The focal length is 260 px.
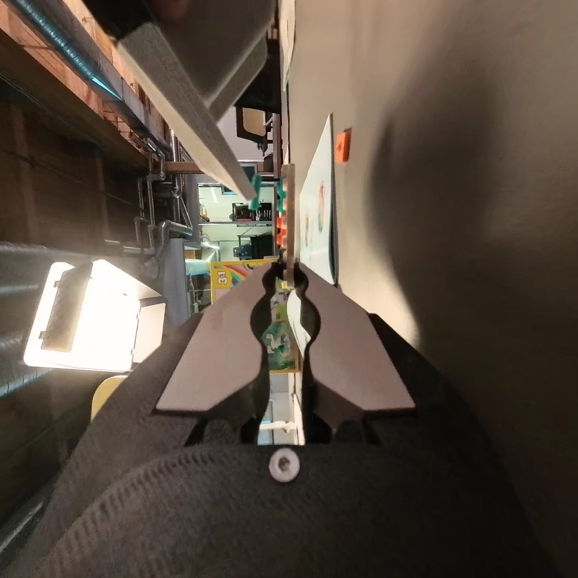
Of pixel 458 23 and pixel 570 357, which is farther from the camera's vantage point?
pixel 458 23

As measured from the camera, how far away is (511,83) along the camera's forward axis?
0.181ft

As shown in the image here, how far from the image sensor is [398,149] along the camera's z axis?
10.1 cm

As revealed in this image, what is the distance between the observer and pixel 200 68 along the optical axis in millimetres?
94

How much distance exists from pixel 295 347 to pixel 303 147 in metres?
0.295

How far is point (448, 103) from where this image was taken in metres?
0.073

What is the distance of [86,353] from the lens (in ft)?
1.591

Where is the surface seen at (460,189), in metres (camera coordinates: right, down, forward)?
(0.046, -0.027, 0.070)

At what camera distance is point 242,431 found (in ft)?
0.635

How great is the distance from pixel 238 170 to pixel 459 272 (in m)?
0.093

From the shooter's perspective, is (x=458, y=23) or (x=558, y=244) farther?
(x=458, y=23)

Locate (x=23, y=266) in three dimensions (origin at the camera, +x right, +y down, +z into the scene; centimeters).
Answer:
(-227.8, -19.2, 217.6)

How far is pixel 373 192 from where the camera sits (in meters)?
0.125

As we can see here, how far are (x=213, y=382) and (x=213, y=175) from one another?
91 millimetres

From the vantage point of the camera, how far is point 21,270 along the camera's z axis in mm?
2165

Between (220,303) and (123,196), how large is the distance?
5.503 metres

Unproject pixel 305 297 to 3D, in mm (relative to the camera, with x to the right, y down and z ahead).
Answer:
(7, 3, 105)

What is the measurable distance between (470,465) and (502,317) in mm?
33

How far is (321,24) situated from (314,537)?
1.033 ft

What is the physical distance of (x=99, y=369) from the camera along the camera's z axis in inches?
20.39
